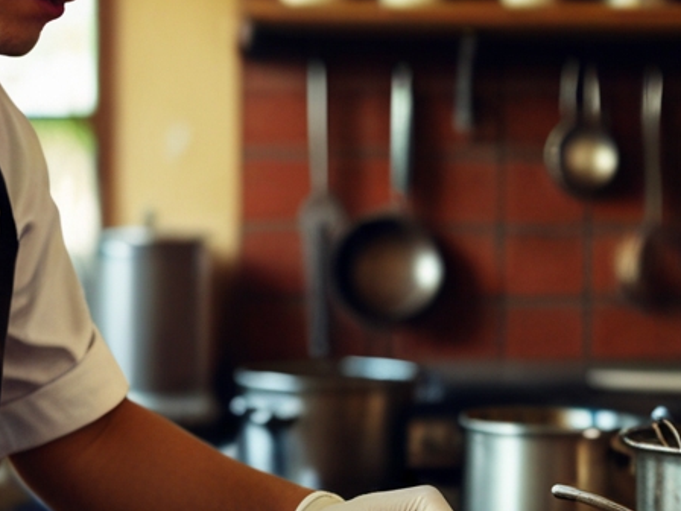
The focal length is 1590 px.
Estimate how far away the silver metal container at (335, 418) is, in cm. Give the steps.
Opposite edges: (229, 405), (409, 405)
Physical span ≈ 24.4 cm
Span in pixels = 409 − 229 = 180 px
Distance from the camera = focal length × physical span ÷ span in pixels = 1590 × 24.4 ÷ 180 = 215.5 cm
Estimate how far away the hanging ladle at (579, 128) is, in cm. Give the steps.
Opposite edges: (565, 62), (601, 191)
Physical span ≈ 29.3 cm
Span in pixels = √((601 − 565)² + (191 − 62)²) = 134 px
Distance from the camera = focal length × physical span ÷ span in pixels = 1590 × 29.3 ÷ 134 = 347.7 cm
